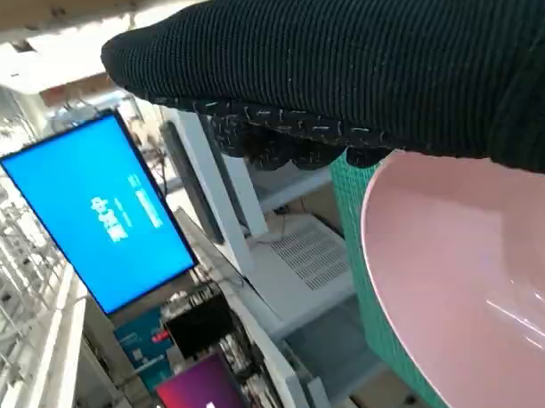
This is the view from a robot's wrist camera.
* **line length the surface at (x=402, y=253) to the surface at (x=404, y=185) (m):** 0.047
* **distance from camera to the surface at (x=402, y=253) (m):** 0.202
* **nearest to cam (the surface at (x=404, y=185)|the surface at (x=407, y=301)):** surface at (x=404, y=185)
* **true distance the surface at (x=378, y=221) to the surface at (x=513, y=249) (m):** 0.072
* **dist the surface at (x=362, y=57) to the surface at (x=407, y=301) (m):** 0.184
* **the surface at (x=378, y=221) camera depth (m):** 0.189
